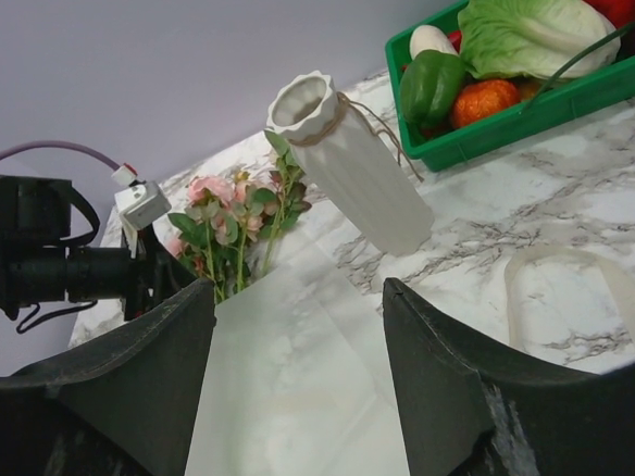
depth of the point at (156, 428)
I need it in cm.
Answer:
9.4 centimetres
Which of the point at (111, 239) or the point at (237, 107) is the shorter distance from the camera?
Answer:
the point at (237, 107)
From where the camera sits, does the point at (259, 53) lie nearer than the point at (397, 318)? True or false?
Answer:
false
